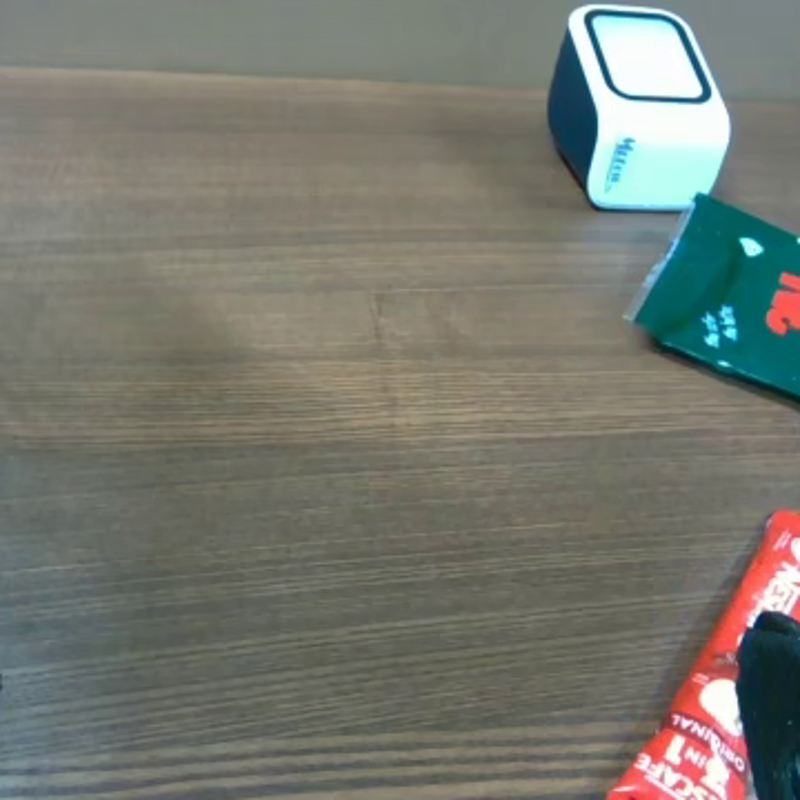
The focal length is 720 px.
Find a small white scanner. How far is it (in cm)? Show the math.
Pixel: (638, 114)
Edges: (550, 107), (725, 107)
Apparent span = 725 - 550 = 175 px
Actual span ≈ 11.3 cm
Depth = focal length × actual span / apparent span = 720 × 11.3 / 175 = 46.5 cm
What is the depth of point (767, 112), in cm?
61.1
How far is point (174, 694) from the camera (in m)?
0.22
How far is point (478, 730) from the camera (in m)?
0.22
